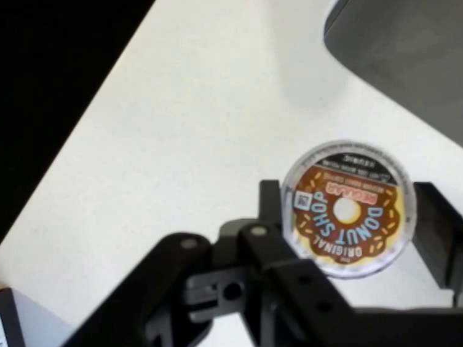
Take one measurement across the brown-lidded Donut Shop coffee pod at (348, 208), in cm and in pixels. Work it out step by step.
Real size ≈ 4.8 cm
Edge pixels: (345, 141), (352, 277)
Apparent size = √((352 - 345)² + (277 - 141)²) = 136 px
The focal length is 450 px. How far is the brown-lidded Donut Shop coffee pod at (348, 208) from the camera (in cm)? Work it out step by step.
Distance = focal length · real size / apparent size = 450 · 4.8 / 136 = 15.9 cm
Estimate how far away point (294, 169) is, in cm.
15.9
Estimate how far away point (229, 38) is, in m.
0.24
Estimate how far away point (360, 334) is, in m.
0.08
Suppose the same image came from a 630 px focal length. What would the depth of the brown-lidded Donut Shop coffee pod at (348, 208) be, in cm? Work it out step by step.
Distance = focal length · real size / apparent size = 630 · 4.8 / 136 = 22.2 cm
